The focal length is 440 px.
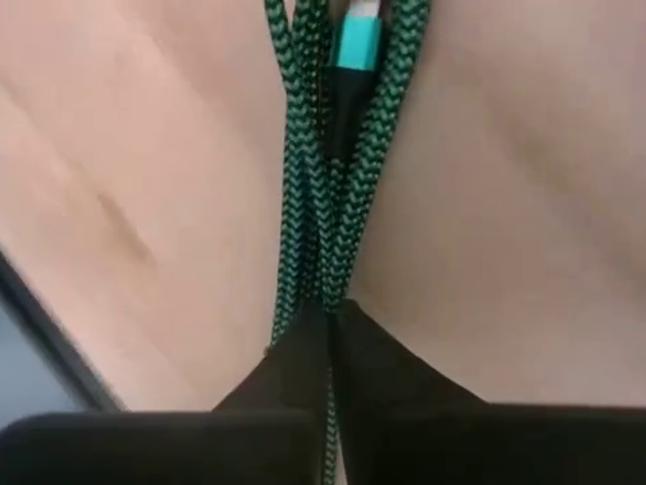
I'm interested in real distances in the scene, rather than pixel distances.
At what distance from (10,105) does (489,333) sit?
155 mm

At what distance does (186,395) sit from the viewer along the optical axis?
0.459ft

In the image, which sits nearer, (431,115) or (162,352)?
(431,115)

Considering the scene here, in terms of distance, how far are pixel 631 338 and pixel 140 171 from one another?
12.5 centimetres

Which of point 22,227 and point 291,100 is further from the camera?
point 22,227

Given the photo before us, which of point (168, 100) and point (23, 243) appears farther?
point (23, 243)

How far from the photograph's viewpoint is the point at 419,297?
10.6 centimetres

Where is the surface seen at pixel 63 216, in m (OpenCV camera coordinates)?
(-0.085, -0.009, 0.136)

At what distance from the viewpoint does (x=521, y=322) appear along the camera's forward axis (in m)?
0.100

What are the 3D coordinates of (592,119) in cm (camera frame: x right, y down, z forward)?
(5.0, -2.3, 8.6)

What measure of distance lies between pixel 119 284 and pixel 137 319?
0.51 inches

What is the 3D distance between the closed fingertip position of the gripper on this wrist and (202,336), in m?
0.044

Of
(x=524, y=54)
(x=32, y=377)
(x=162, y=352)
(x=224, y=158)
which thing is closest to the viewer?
(x=524, y=54)

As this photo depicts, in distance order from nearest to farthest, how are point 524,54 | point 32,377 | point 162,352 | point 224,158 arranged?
point 524,54, point 224,158, point 162,352, point 32,377

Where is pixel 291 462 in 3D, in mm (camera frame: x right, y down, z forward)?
(-3, 18, 36)

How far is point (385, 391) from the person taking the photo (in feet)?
0.212

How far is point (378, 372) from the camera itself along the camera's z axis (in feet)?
0.229

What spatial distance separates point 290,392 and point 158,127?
0.086 m

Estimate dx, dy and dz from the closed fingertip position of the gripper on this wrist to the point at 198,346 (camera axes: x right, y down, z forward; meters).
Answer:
(-0.040, 0.013, 0.023)

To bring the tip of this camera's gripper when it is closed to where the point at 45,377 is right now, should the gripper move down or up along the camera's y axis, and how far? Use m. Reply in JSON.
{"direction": "down", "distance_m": 0.034}

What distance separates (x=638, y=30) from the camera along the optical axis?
80 millimetres

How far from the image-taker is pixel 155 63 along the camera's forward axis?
11.1 centimetres

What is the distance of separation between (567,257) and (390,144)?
43 millimetres

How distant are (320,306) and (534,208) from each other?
0.049 m

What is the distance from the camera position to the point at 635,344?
94 mm

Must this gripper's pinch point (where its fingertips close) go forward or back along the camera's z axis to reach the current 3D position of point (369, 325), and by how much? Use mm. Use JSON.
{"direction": "back", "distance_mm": 19}

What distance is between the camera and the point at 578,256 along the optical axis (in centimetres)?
9.3
